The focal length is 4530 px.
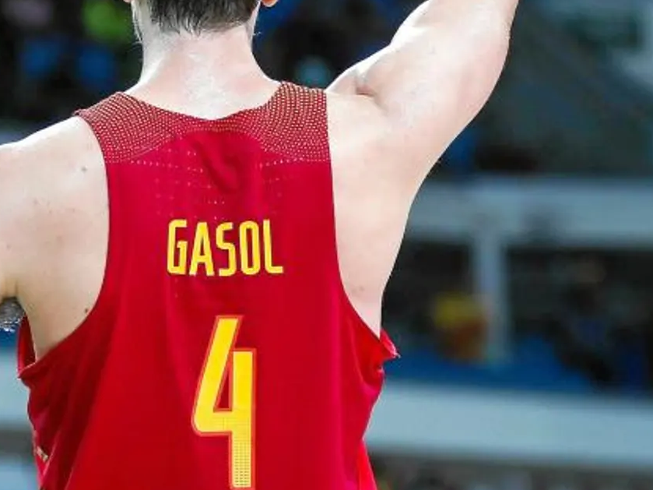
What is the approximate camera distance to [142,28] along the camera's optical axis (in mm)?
6387

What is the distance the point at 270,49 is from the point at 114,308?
3592 centimetres

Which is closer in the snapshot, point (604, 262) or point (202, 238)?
point (202, 238)

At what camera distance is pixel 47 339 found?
5.98 metres

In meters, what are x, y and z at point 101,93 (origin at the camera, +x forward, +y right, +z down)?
(39.53, -1.96, -1.32)

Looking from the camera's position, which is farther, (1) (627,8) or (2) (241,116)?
(1) (627,8)

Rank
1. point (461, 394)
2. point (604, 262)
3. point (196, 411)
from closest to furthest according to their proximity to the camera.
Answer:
point (196, 411), point (461, 394), point (604, 262)

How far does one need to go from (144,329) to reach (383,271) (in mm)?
515

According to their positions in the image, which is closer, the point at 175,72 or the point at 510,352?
the point at 175,72

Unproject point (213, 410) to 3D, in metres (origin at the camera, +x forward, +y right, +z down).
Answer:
(5.90, -0.15, 0.21)

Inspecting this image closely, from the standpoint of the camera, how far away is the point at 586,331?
47.2m

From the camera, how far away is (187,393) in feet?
19.3

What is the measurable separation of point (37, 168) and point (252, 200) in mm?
296

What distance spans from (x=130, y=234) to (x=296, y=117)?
0.42 metres

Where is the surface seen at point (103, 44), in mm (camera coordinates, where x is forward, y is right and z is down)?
(40501, -1986, -1785)

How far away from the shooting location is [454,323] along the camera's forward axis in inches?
1744

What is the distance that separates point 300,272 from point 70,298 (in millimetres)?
323

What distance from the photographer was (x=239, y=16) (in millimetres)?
6297

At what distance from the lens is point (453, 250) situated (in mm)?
48951

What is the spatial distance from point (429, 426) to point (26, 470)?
25.1 ft

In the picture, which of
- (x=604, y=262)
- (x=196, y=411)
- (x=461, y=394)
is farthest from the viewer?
(x=604, y=262)

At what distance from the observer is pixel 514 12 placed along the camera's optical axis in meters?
7.13

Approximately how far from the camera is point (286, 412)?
19.6ft
